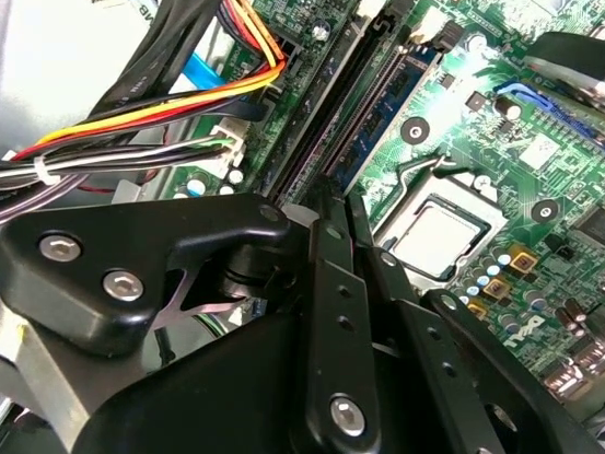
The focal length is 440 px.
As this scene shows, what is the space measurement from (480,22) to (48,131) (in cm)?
19.3

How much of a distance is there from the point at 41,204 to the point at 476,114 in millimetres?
166

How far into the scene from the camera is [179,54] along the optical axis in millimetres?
122

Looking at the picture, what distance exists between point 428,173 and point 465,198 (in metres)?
0.02

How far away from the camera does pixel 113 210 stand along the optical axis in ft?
0.29

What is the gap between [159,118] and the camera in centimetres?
12.8

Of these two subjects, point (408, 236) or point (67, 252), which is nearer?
point (67, 252)

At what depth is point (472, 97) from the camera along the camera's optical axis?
0.564ft

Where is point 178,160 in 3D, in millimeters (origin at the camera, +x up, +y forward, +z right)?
(22, 145, -41)

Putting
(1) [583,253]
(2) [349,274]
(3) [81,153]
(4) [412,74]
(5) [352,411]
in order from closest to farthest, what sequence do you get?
(5) [352,411] < (2) [349,274] < (3) [81,153] < (4) [412,74] < (1) [583,253]

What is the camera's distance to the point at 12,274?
0.07 m

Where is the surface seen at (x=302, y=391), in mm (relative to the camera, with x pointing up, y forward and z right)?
(-26, 68, 0)

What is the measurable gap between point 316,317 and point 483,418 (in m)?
0.04

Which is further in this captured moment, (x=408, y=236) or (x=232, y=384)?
(x=408, y=236)

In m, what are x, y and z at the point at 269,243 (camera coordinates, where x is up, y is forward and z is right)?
(-0.004, 0.114, -0.009)

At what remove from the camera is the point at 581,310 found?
224mm

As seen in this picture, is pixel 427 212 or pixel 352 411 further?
pixel 427 212

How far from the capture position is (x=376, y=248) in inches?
5.43

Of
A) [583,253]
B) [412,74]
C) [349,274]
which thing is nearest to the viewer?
[349,274]

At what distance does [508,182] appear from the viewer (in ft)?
0.63

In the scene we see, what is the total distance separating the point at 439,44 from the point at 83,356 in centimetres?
13.9

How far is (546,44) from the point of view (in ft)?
0.43

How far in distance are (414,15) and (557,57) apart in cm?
5.4
